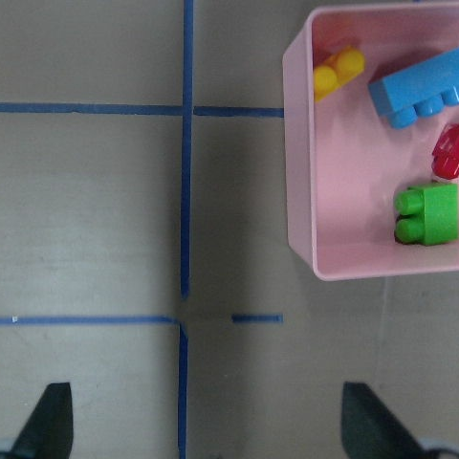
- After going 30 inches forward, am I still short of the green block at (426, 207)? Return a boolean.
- false
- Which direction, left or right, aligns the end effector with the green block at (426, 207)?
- right
